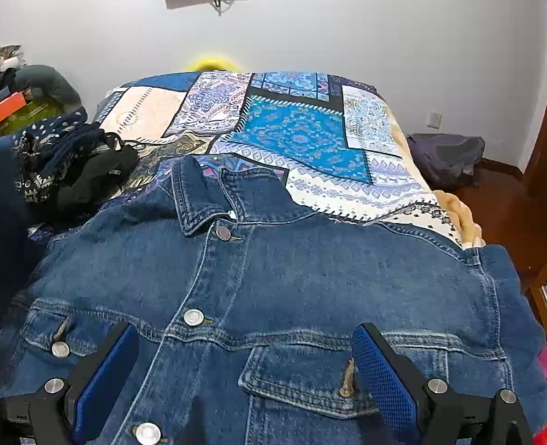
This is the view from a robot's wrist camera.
- is pixel (48, 67) more distant from the lens than pixel (104, 261)
True or false?
- True
- ok so pixel (100, 80) and pixel (130, 346), which one is further away from the camera in this shot
- Pixel (100, 80)
- how far away is pixel (363, 290) from the camera in this shot
- 224 millimetres
